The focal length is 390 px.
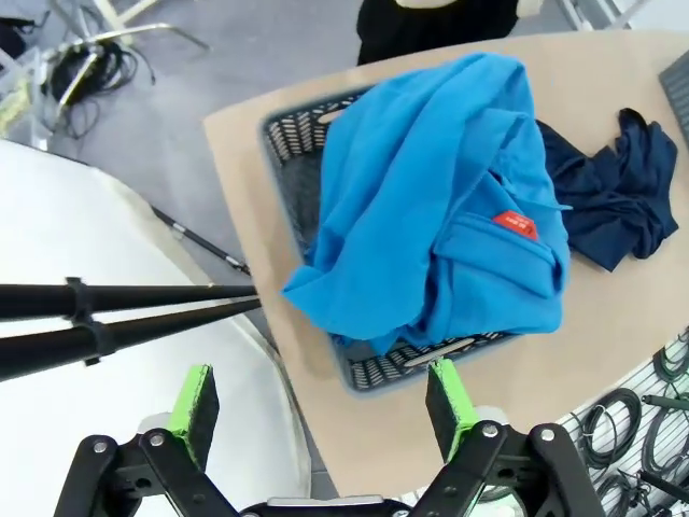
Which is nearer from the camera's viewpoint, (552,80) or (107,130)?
(552,80)

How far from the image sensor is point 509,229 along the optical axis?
313mm

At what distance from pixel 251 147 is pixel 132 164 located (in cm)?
116.0

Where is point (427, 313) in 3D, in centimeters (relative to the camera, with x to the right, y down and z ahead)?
(8.4, 5.2, 38.0)

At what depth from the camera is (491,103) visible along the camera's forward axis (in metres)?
0.283

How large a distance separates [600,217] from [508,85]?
0.277 m

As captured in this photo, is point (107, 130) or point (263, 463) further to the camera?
point (107, 130)

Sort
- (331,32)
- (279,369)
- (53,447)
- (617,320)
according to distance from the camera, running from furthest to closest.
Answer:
(331,32) > (279,369) > (617,320) > (53,447)

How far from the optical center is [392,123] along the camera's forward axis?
305mm

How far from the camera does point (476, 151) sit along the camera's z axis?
0.286 m

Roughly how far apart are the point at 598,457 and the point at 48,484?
96.0cm

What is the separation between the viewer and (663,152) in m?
0.481

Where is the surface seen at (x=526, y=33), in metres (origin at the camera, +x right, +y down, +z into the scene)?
(0.889, -1.104, 1.524)

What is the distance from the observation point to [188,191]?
54.57 inches

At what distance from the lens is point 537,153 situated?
362 millimetres

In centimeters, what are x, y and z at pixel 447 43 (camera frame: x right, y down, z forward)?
(23.4, -49.2, 76.8)

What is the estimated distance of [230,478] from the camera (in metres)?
0.702

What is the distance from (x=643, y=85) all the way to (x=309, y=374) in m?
0.807

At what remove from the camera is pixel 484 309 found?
1.142ft

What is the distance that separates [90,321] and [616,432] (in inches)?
36.33

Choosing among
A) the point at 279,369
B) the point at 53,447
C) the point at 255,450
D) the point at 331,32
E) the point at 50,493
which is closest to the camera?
the point at 50,493

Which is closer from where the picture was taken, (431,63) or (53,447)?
(53,447)

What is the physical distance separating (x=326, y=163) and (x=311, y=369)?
26.1 cm
